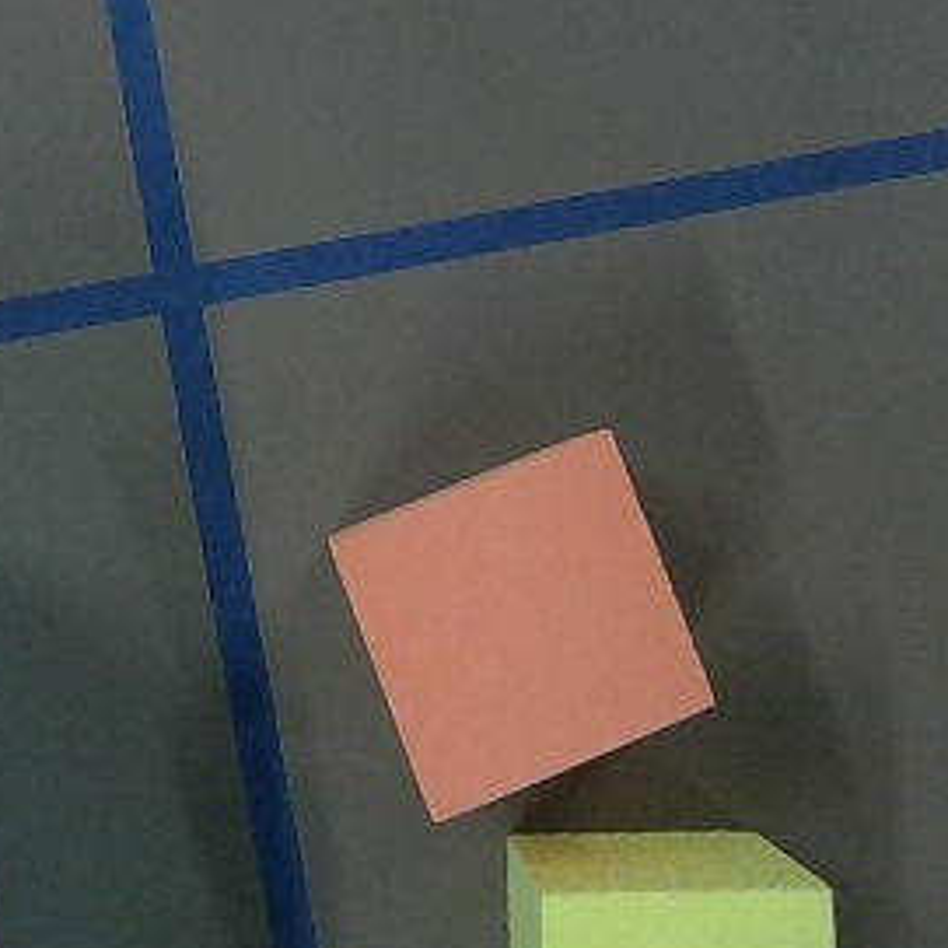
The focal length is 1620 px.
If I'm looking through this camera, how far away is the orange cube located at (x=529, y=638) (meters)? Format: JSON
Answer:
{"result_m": 0.331}
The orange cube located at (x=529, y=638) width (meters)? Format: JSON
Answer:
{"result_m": 0.062}
